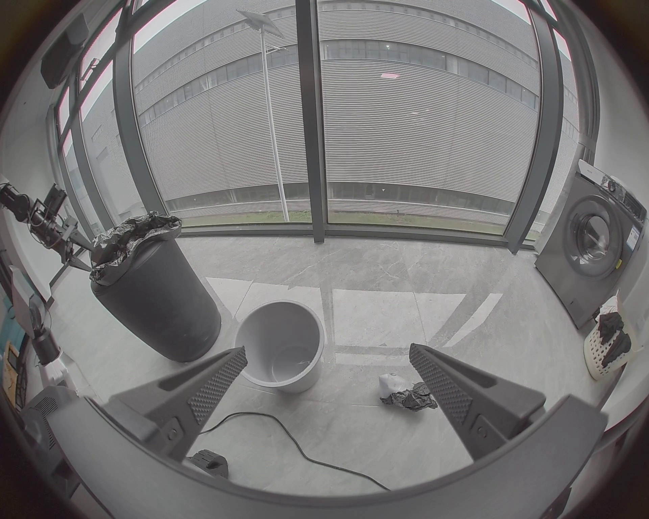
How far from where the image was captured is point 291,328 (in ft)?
1.715

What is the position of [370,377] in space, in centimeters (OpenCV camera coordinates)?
(14.7, 37.2, 48.2)

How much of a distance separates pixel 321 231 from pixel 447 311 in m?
0.762

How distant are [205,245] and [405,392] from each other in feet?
4.605

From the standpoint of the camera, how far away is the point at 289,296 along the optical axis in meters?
0.763

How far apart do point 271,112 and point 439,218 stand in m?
1.164

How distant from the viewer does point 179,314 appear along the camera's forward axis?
44.2 cm

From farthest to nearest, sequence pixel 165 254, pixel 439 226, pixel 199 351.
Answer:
pixel 439 226, pixel 199 351, pixel 165 254

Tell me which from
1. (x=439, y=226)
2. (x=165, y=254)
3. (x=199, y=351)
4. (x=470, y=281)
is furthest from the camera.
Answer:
(x=439, y=226)

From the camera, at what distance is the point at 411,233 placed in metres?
0.986

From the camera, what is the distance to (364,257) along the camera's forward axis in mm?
905

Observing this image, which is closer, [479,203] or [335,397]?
[335,397]

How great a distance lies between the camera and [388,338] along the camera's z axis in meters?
0.576

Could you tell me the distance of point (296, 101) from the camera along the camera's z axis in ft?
2.263

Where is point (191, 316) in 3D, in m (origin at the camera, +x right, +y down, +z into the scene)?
(-0.441, 0.186, 0.485)

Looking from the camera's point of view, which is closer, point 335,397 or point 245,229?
point 335,397

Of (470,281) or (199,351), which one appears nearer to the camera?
(199,351)

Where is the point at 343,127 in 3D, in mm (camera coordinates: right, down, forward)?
(100, -676, 756)

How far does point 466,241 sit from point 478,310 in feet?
1.794

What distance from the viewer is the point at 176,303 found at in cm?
42.8

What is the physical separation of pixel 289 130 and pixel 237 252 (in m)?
0.772

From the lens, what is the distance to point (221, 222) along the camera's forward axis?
120.1 centimetres

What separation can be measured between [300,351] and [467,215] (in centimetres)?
124.8
